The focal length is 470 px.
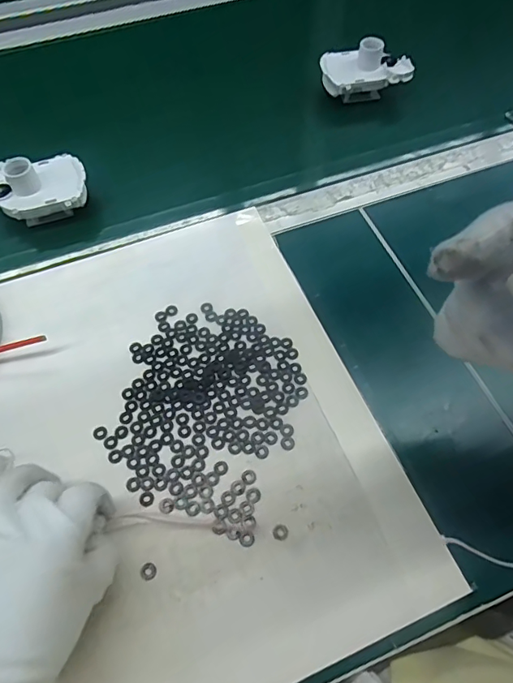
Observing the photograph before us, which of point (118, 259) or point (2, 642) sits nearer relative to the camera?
point (2, 642)

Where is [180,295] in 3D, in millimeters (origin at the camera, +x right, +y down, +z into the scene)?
(-70, -42, 427)

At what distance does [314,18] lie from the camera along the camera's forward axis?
2.580 feet

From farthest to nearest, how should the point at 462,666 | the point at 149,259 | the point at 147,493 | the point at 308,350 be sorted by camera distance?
the point at 149,259
the point at 308,350
the point at 147,493
the point at 462,666

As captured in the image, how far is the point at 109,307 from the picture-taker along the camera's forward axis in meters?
0.42

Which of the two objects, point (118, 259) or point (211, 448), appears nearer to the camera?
point (211, 448)

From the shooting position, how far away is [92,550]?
28.7 centimetres

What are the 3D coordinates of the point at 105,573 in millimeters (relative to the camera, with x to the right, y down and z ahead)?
(-94, 144, 289)

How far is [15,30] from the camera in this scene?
82.3 centimetres

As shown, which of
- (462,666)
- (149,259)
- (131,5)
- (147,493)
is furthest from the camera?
(131,5)

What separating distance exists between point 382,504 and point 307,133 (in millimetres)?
835

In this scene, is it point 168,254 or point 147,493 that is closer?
point 147,493

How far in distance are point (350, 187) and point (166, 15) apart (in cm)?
61.3

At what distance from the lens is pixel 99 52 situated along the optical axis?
0.87 metres

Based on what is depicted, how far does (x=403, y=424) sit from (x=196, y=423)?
0.541 ft

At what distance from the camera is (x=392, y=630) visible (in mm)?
304

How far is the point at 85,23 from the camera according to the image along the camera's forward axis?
0.85 metres

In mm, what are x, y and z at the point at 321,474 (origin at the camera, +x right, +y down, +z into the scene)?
(48, 100, 350)

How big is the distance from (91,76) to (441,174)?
2.404 ft

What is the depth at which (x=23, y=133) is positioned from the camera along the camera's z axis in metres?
0.90

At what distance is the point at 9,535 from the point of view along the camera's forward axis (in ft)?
0.83

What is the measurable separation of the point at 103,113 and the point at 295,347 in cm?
79.5

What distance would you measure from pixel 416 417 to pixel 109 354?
26.1 centimetres
